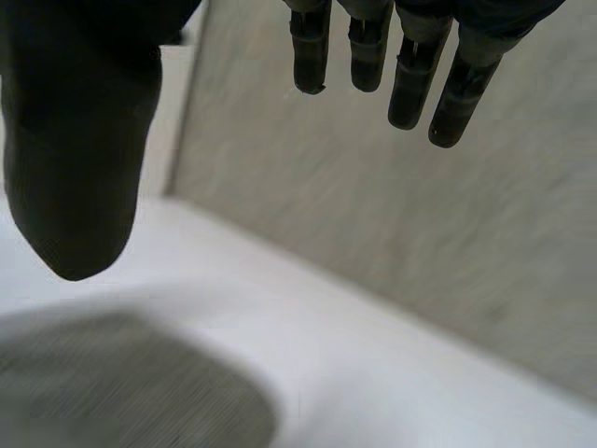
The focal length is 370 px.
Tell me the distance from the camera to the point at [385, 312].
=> 64.1 centimetres.
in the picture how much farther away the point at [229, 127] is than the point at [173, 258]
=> 24.2 centimetres.
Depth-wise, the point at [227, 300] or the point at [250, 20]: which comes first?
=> The point at [227, 300].
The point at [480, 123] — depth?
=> 57.1 centimetres.
